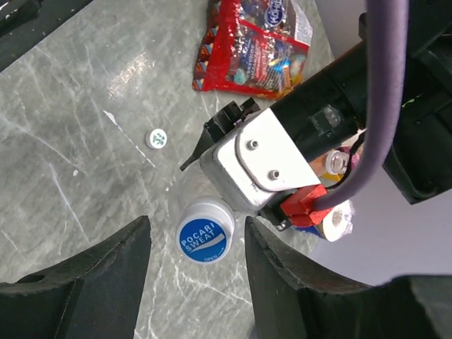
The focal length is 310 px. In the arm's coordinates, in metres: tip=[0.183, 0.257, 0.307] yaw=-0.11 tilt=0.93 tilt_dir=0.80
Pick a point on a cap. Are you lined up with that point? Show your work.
Cap: at (205, 229)
Going straight down, the gripper lands at: (180, 217)
Offset right in the picture ≈ 0.010 m
Offset up in the picture ≈ -0.005 m
Picture right, in the arm's axes = (cos(yaw), sin(yaw)) = (cos(-0.11), sin(-0.11)) = (0.994, -0.110)
Picture up, in the arm's axes = (-sin(yaw), cos(yaw)) = (0.110, 0.994)
Move = offset right × picture right + offset up × picture up = 0.010 × (0.994, -0.110) + (-0.005) × (0.110, 0.994) = (0.009, -0.006) m
Goal = tip + move = (0.183, 0.257) + (0.009, -0.006) = (0.192, 0.251) m
Distance to move = √(0.009² + (-0.006)²) = 0.011 m
Lined up (within 0.02 m)? 0.011 < 0.02, so yes
